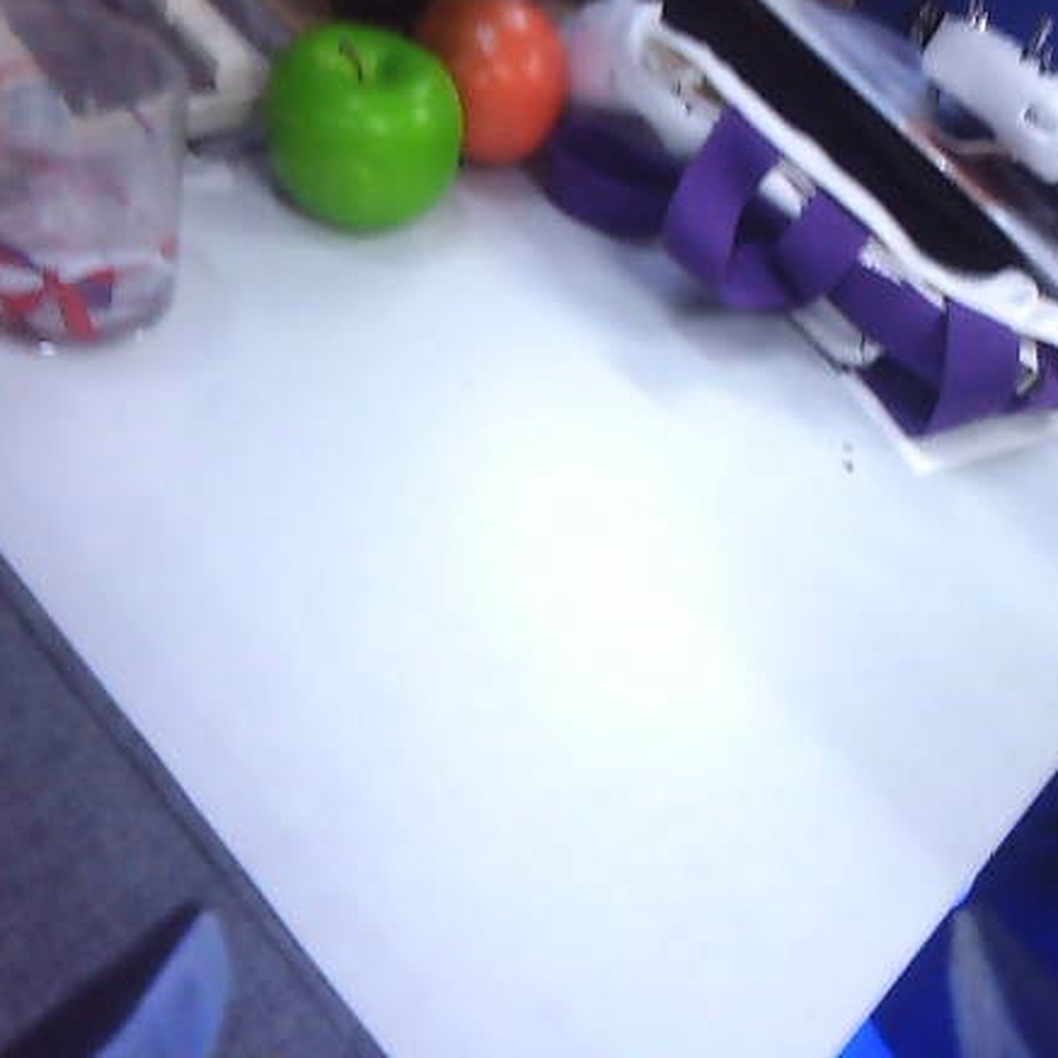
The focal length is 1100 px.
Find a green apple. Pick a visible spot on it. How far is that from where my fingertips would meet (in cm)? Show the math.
Where the fingertips would meet: at (581, 920), depth ≈ 9.5 cm
Green apple: at (364, 119), depth ≈ 43.2 cm
Ahead = object depth − fingertip depth = 43.2 − 9.5 = 33.7 cm
Right of the fingertips ≈ -11.8 cm
Down from the fingertips ≈ -17.9 cm
Distance = √(ahead² + right² + down²) = √(33.7² + (-11.8)² + (-17.9)²) = 39.9 cm
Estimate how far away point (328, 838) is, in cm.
31.1
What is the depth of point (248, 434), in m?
0.39
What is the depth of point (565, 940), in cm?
31.7
